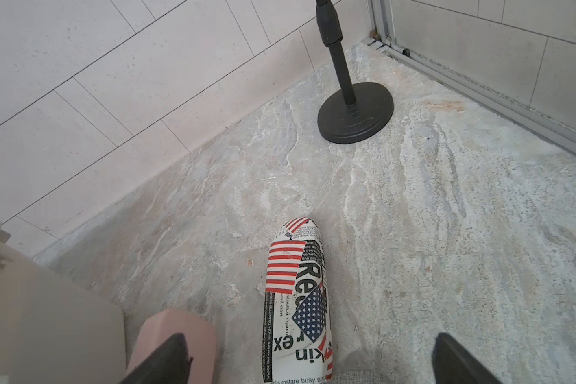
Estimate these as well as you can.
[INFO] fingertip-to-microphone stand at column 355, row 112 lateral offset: right: 6.7 cm
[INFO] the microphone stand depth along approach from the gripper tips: 33.6 cm
